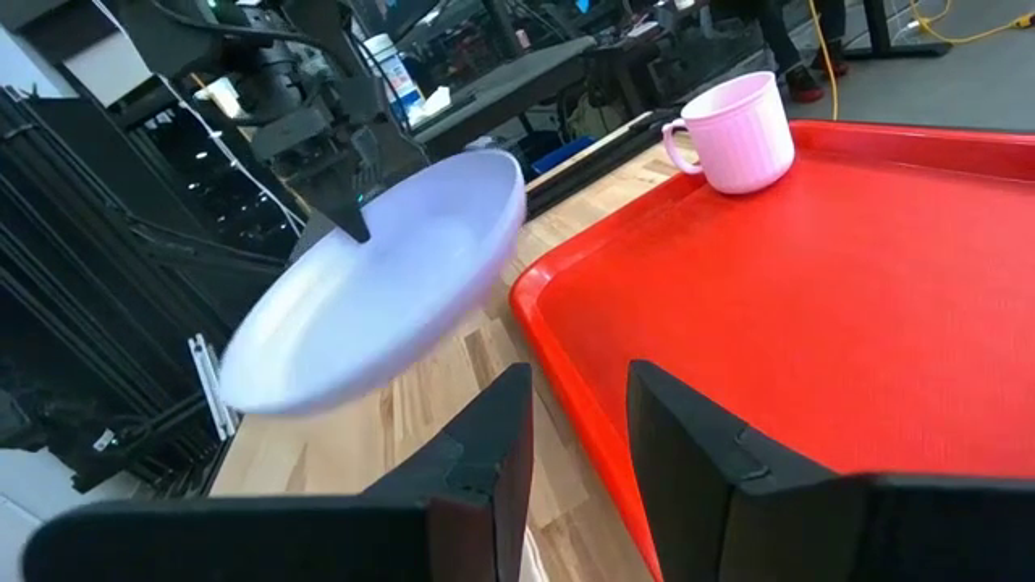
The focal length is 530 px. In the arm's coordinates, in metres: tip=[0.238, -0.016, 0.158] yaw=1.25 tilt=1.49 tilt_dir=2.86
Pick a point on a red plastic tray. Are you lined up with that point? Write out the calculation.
Red plastic tray: at (825, 296)
Where the gripper would land, going straight down: below the image
Gap right in the image ≈ 0.121 m
Gap up in the image ≈ 0.220 m
Image right, in the arm's axes = (cos(yaw), sin(yaw)) = (cos(1.25), sin(1.25)) = (0.315, 0.949)
Image up, in the arm's axes = (-sin(yaw), cos(yaw)) = (-0.949, 0.315)
Move = gap right · image right + gap up · image up = 0.121 · (0.315, 0.949) + 0.220 · (-0.949, 0.315) = (-0.171, 0.184) m
Target = tip + move = (0.238, -0.016) + (-0.171, 0.184) = (0.067, 0.168) m
Length of the move = √((-0.171)² + 0.184²) = 0.251 m
Lined up (within 0.02 m)? 0.251 ≥ 0.02, so no
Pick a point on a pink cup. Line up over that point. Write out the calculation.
Pink cup: at (735, 118)
Where the gripper would land, going straight down: below the image
Gap right in the image ≈ 0.154 m
Gap up in the image ≈ 0.397 m
Image right, in the arm's axes = (cos(yaw), sin(yaw)) = (cos(1.25), sin(1.25)) = (0.315, 0.949)
Image up, in the arm's axes = (-sin(yaw), cos(yaw)) = (-0.949, 0.315)
Move = gap right · image right + gap up · image up = 0.154 · (0.315, 0.949) + 0.397 · (-0.949, 0.315) = (-0.328, 0.271) m
Target = tip + move = (0.238, -0.016) + (-0.328, 0.271) = (-0.090, 0.255) m
Length of the move = √((-0.328)² + 0.271²) = 0.425 m
Lined up already (within 0.02 m)? 0.425 ≥ 0.02, so no
